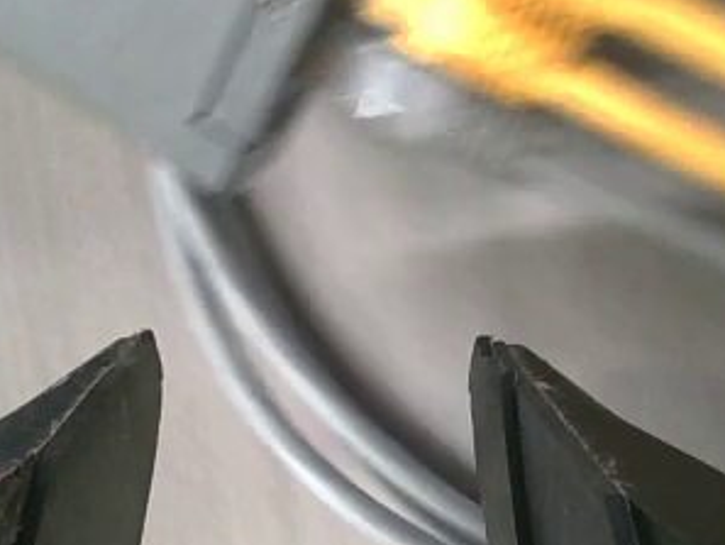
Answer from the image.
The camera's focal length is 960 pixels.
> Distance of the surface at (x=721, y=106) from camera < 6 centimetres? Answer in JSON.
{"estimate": false}
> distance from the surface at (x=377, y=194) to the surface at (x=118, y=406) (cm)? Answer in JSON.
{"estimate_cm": 8.1}
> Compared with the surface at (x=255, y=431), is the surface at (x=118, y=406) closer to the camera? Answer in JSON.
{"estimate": true}
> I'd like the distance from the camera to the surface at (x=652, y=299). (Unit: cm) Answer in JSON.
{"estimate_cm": 15.8}
